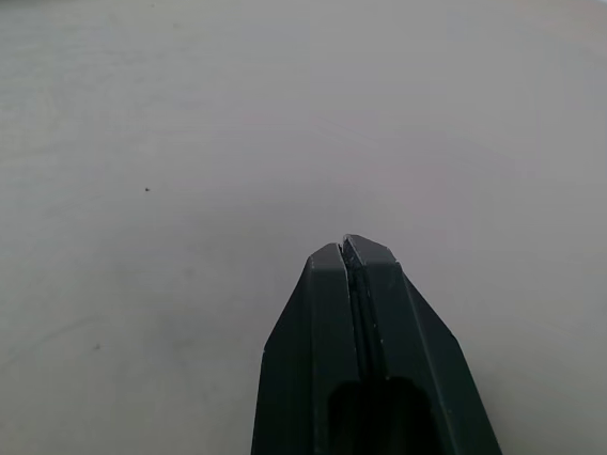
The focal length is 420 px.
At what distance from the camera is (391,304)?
6.6 centimetres

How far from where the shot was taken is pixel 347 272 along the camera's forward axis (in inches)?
2.98

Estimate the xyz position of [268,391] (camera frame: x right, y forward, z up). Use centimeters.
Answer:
(-0.5, 5.9, -2.3)

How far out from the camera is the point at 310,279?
0.07m

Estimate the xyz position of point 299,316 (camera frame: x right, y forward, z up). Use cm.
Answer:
(-0.1, 6.9, -1.5)

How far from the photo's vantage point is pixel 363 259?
0.08 meters

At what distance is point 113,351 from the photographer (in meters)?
0.13

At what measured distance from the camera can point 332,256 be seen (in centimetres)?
8.0

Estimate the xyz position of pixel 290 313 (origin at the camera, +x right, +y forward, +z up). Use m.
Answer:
(-0.002, 0.071, -0.014)

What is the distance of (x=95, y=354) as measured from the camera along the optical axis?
0.13 meters

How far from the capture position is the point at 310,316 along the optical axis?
0.07 m

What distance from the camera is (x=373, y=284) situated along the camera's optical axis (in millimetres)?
69
